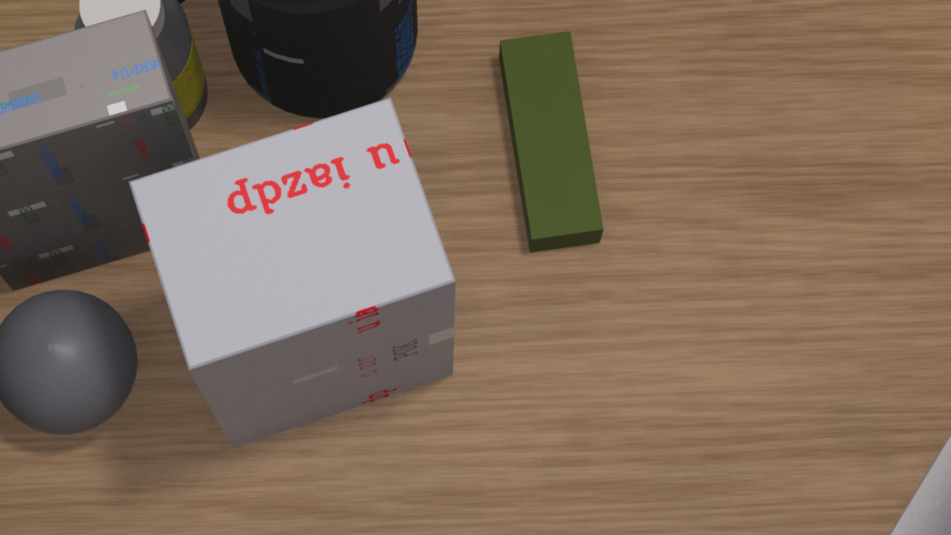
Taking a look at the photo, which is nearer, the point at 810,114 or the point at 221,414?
the point at 221,414

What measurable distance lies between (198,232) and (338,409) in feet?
0.523

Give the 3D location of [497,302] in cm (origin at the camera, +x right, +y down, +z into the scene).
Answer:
(0.9, 1.4, 88.6)

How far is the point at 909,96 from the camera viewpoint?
0.910 m

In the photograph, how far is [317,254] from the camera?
2.381 feet

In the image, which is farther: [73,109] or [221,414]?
[221,414]

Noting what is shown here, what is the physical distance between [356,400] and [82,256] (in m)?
0.124

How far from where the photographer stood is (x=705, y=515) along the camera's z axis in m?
0.866

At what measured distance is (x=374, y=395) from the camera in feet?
2.831

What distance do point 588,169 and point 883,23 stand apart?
14.7cm

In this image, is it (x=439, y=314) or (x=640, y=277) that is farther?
(x=640, y=277)

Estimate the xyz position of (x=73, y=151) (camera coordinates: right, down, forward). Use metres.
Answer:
(-0.138, -0.040, 0.748)

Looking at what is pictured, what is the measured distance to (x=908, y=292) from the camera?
2.918ft

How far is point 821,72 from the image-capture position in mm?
912

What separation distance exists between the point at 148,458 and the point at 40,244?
0.098 meters

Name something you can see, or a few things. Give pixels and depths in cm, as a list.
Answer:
- box [302, 272]: 72.4 cm

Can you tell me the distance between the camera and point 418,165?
2.951 ft

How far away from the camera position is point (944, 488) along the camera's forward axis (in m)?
0.862
